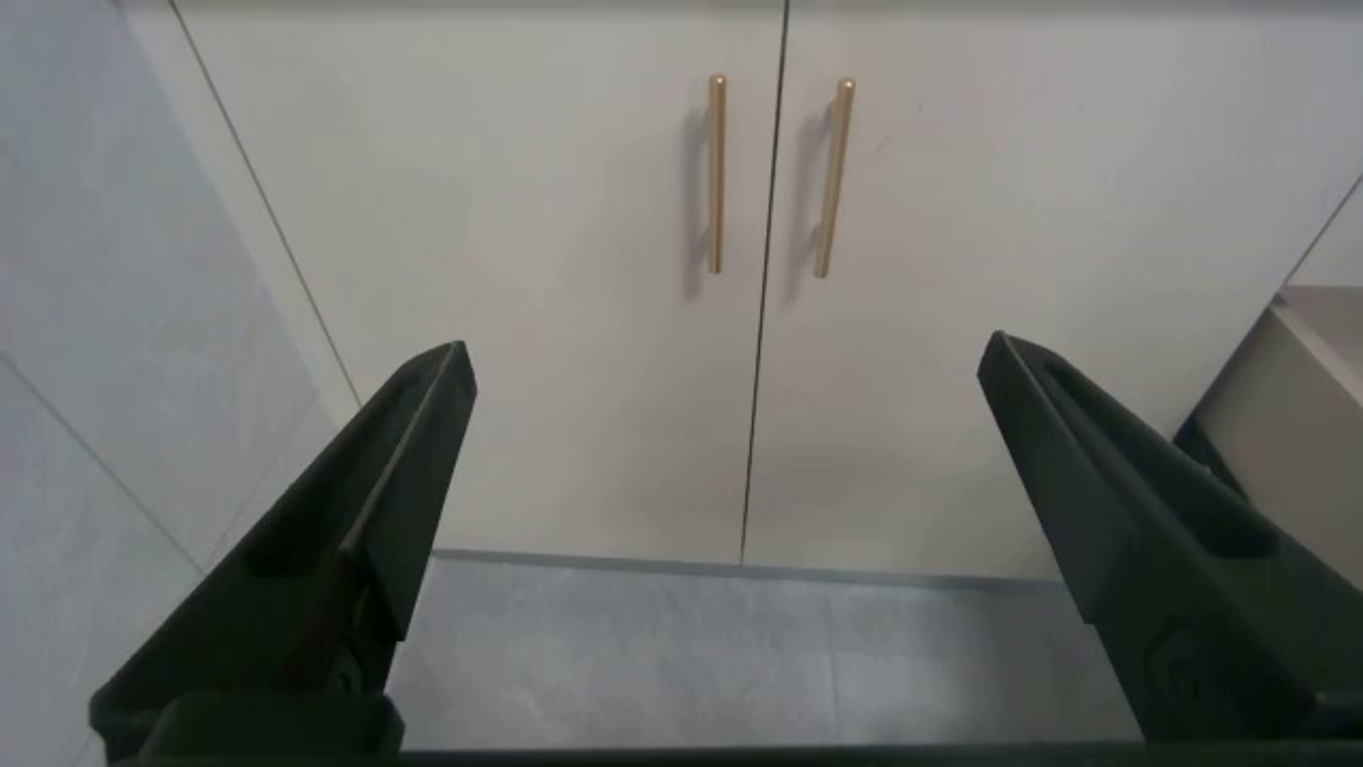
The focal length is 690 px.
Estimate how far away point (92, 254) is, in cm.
44.6
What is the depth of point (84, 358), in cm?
44.2
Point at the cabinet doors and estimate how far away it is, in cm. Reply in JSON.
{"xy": [961, 320], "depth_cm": 56.6}
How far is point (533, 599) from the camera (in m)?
0.927
